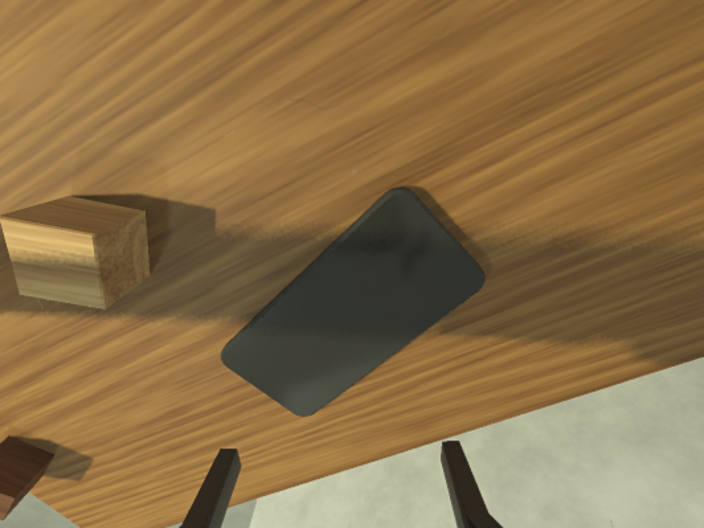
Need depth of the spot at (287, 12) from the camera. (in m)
approximately 0.147 m
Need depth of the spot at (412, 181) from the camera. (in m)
approximately 0.171 m
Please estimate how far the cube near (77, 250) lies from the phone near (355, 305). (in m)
approximately 0.129 m
